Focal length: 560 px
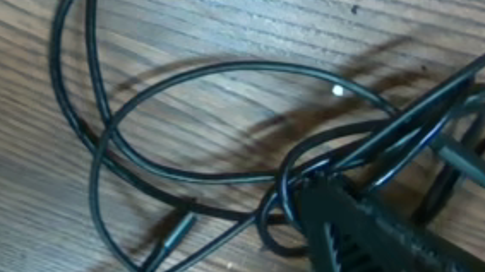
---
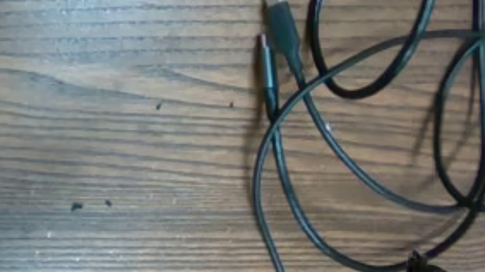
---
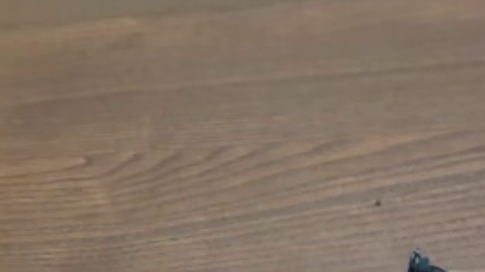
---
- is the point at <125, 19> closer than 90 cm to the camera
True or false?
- True
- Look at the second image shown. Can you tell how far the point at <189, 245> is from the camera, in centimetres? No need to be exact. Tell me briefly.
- The point at <189, 245> sits about 30 cm away.
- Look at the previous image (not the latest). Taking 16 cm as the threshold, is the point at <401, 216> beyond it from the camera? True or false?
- True
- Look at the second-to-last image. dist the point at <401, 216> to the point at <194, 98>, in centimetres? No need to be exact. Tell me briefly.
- Roughly 15 cm in a straight line.
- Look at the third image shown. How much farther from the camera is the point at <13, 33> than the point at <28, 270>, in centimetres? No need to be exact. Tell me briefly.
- The point at <13, 33> is farther by 27 cm.
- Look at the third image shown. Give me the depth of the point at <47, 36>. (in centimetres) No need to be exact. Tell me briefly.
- Close to 57 cm.
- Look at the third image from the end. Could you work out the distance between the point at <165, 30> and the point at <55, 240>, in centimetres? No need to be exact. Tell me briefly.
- It comes to 11 cm.
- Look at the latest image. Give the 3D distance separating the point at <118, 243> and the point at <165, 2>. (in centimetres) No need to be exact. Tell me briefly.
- About 35 cm.
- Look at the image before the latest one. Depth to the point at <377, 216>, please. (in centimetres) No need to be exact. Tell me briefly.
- Approximately 34 cm.
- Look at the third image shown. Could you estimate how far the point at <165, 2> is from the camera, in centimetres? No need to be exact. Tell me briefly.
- Its depth is about 60 cm.
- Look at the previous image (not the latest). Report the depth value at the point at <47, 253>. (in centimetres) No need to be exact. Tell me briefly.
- 26 cm or so.
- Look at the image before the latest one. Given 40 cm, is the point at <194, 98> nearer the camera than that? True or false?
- True
